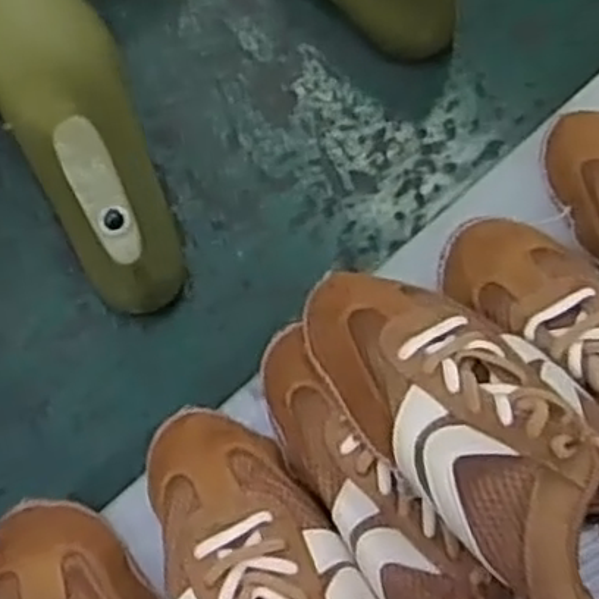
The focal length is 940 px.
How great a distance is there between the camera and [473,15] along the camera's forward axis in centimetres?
66.5

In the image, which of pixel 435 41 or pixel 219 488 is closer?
pixel 219 488

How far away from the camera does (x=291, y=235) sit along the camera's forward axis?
585mm

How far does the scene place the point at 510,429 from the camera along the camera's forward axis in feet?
1.313

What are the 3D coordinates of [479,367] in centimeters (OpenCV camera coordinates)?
(8.1, 3.1, 43.5)

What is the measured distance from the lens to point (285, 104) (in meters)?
0.613

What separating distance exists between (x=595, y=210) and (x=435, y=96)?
5.86 inches

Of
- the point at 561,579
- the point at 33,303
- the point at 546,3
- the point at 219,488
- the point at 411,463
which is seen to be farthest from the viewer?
the point at 546,3

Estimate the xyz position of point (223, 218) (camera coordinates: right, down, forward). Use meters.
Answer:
(-0.048, -0.051, 0.588)

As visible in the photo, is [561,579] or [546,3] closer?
[561,579]

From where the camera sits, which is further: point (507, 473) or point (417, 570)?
point (417, 570)

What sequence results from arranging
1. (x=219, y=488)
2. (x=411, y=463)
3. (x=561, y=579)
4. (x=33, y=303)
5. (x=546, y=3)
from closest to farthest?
(x=561, y=579) < (x=411, y=463) < (x=219, y=488) < (x=33, y=303) < (x=546, y=3)

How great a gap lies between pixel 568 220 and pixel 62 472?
0.319 m

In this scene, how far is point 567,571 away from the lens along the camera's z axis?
36.7cm

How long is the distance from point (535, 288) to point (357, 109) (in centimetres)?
18.8

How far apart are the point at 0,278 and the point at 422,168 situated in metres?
0.272

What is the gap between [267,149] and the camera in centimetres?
60.5

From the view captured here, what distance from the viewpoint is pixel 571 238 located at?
1.728ft

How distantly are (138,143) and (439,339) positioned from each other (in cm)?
23.5

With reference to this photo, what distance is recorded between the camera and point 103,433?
21.45 inches

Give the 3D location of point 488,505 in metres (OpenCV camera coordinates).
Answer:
(0.076, 0.083, 0.385)

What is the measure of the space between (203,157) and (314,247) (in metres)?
0.093

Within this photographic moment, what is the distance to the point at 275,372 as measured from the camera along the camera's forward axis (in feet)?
1.623
